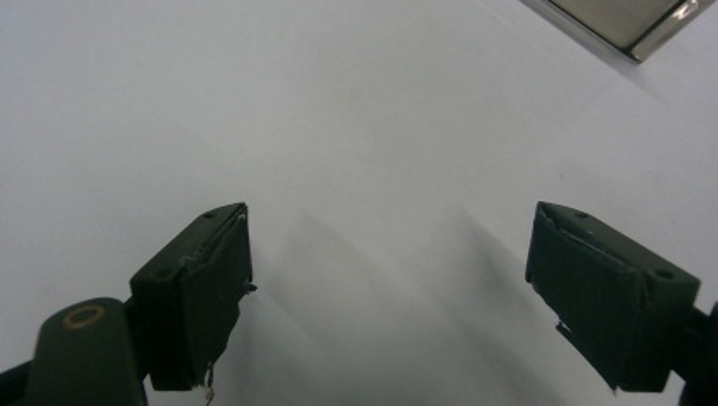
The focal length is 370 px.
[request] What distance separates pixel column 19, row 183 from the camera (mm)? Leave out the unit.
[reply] 119
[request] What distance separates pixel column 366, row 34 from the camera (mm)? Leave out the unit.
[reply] 141
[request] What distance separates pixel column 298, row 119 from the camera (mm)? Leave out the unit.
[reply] 129
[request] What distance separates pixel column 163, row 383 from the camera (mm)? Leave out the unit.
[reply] 64
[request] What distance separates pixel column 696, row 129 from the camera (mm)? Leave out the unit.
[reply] 133
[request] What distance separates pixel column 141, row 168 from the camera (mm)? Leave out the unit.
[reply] 122
